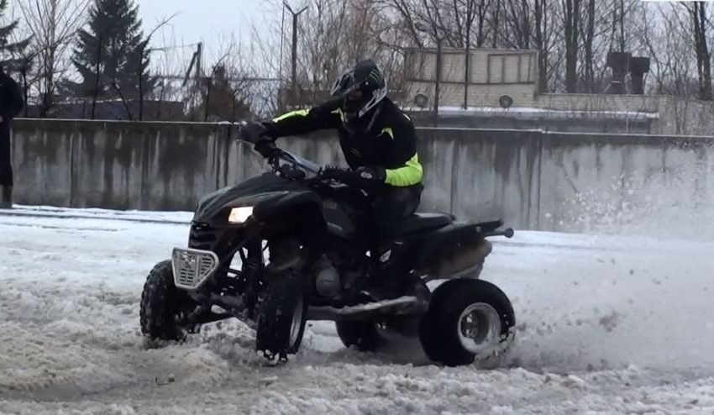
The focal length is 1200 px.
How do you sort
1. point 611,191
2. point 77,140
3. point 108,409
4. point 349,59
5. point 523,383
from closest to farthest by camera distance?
1. point 108,409
2. point 523,383
3. point 611,191
4. point 77,140
5. point 349,59

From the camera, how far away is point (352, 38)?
30.6 metres

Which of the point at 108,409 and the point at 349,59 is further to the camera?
the point at 349,59

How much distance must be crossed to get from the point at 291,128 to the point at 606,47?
1930 inches

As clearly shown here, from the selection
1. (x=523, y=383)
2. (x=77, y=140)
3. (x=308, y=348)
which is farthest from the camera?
(x=77, y=140)

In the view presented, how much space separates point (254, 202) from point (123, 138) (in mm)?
13782

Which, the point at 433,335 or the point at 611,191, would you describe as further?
the point at 611,191

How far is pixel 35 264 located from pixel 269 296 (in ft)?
17.3

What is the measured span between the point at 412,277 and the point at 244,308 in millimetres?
1256

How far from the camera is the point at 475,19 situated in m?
53.6

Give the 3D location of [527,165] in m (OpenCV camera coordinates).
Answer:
(2.52, -0.62, 17.83)

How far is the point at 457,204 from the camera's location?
18250 mm

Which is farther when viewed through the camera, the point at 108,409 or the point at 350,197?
the point at 350,197

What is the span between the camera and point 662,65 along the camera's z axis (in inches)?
1817

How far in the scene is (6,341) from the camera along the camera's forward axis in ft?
23.4

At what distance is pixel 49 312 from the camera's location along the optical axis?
871 cm

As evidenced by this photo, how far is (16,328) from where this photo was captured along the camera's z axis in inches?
302

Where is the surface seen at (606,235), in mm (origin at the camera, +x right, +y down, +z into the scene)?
(2576, 290, 12391)

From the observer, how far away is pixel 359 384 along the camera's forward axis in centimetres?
640

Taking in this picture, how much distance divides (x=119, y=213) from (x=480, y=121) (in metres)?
19.2

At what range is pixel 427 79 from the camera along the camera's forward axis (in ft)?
102

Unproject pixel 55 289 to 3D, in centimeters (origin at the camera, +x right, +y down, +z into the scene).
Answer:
(-240, 65, 959)

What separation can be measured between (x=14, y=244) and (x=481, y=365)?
7.27 metres
